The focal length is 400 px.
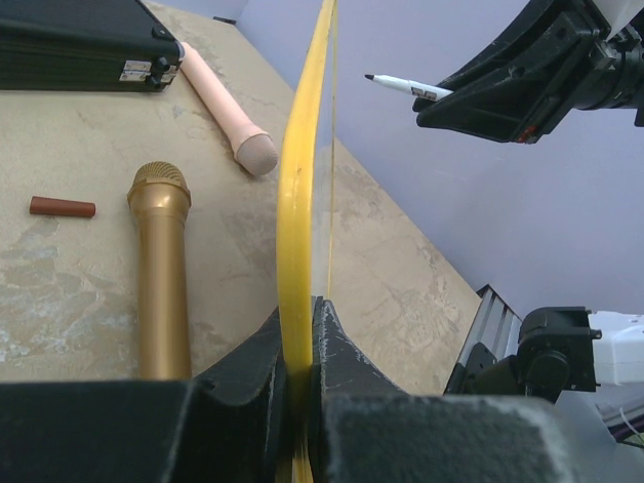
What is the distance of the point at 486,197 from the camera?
67.9cm

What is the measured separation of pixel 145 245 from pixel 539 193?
0.599m

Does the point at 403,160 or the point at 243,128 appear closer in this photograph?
the point at 243,128

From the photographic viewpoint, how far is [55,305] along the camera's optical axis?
0.256m

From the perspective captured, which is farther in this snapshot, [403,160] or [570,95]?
[403,160]

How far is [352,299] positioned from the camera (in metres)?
0.457

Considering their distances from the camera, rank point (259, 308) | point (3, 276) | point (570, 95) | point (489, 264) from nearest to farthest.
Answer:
point (3, 276), point (570, 95), point (259, 308), point (489, 264)

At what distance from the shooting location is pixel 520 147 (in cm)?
63.7

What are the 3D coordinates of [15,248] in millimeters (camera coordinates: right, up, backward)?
(-201, -5, -263)

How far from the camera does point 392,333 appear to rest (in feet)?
1.514

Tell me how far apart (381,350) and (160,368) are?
9.89 inches

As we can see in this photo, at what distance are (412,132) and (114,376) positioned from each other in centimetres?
61.5

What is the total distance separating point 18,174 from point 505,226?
65.9 centimetres

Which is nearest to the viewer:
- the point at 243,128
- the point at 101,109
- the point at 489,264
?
the point at 101,109

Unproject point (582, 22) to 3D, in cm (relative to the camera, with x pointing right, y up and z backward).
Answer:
(16.9, 14.2, -25.4)

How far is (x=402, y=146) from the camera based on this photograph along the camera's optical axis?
727 millimetres

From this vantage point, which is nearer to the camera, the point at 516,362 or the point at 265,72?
the point at 516,362

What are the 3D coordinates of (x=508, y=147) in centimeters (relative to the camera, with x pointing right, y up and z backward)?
(30.4, 15.4, -64.5)

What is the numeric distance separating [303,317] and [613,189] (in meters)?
0.677

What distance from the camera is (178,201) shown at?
32.5cm

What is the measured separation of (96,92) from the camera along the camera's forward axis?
0.410 metres

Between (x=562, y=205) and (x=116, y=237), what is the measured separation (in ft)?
2.069

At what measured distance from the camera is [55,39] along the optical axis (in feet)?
1.110
